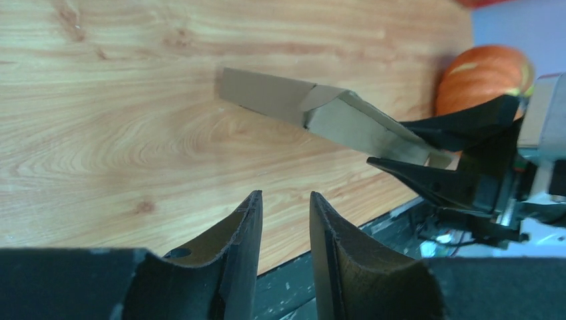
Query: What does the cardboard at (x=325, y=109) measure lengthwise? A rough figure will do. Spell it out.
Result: Twenty-four centimetres.
